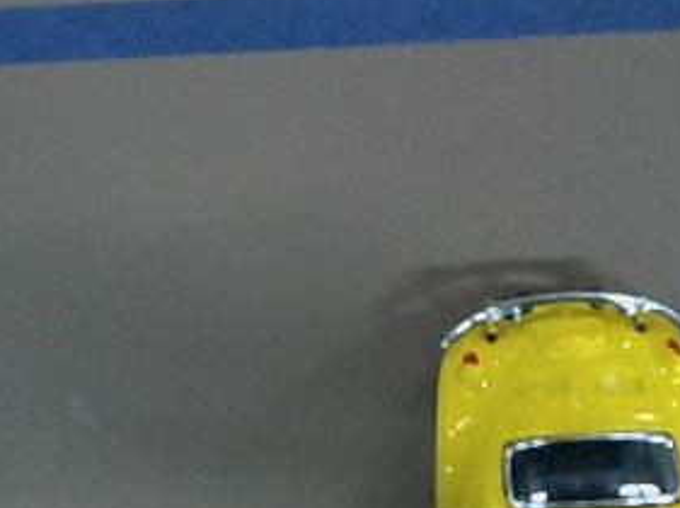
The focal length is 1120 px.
the spot at pixel column 410, row 313 z-depth = 20 cm
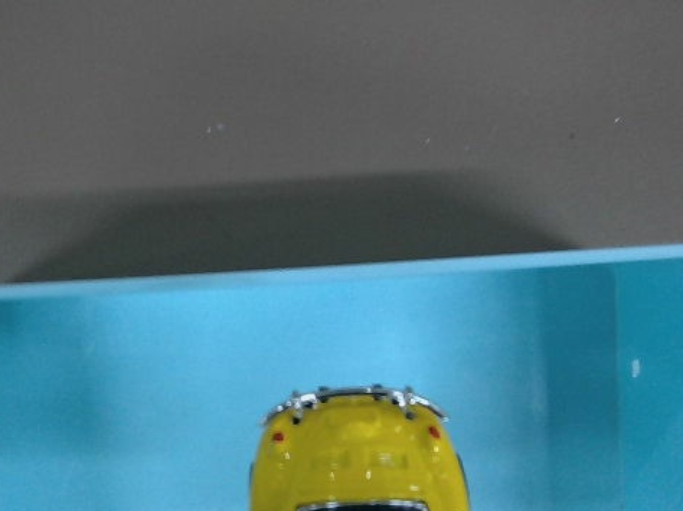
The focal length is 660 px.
the spot at pixel column 532, row 151 z-depth = 31 cm
